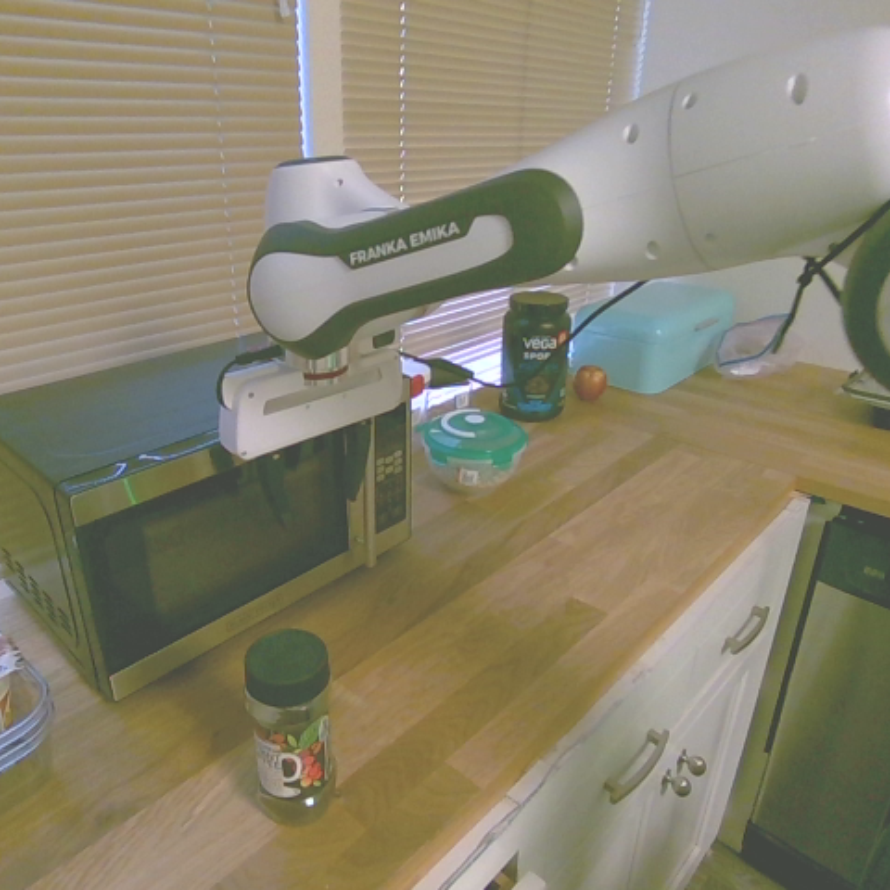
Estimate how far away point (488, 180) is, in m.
0.441
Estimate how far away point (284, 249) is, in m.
0.512
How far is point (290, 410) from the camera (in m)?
0.690
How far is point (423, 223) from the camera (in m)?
0.452
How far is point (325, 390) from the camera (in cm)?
71.2
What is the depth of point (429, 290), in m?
0.465
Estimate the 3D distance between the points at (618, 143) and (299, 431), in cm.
39.3
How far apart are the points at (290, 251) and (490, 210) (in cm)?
14.9
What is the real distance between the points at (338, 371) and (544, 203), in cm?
31.8
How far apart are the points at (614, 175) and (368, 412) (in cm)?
39.3
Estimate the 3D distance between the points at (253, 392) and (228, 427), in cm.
4.1
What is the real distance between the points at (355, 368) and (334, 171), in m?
0.189
